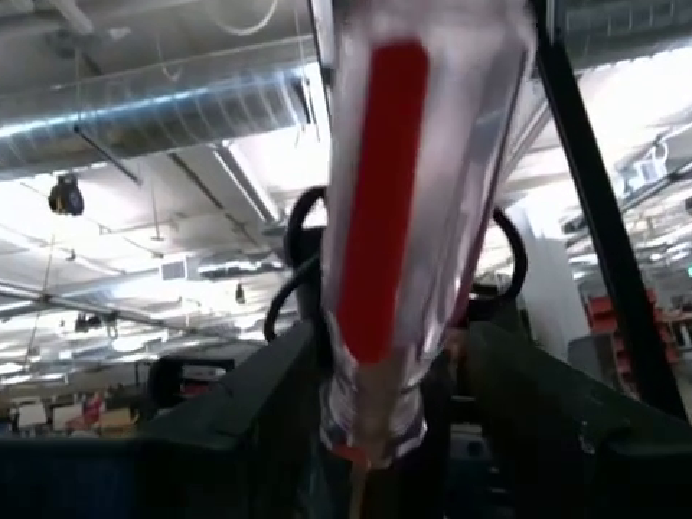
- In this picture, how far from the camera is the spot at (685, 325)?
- 4.986 m
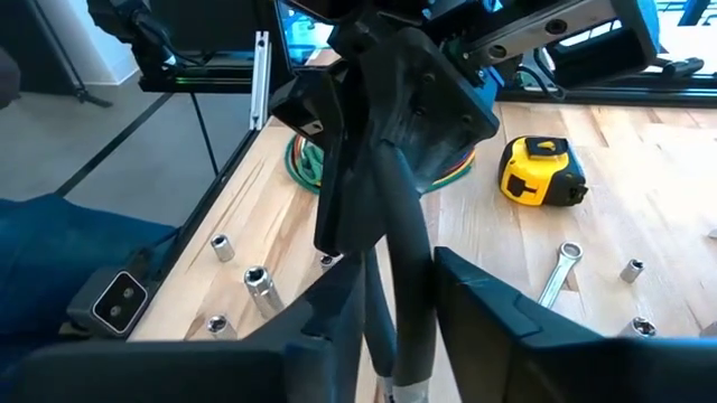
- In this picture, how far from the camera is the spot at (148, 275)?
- 0.366 m
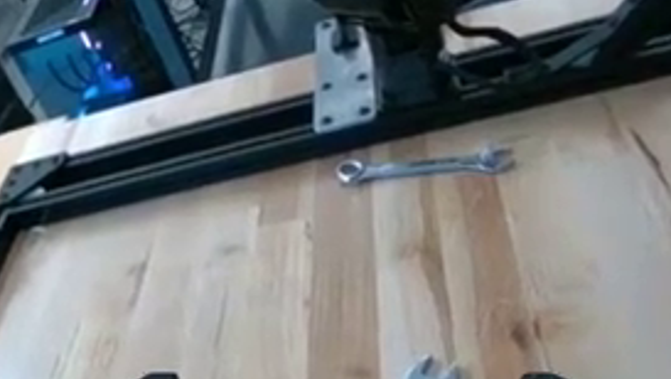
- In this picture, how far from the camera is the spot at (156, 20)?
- 1.904 m
